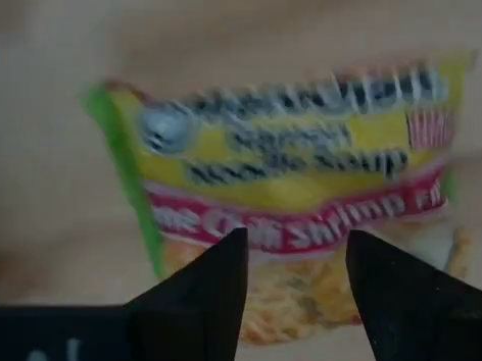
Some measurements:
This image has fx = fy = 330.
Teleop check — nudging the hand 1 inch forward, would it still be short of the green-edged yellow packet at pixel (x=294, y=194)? no
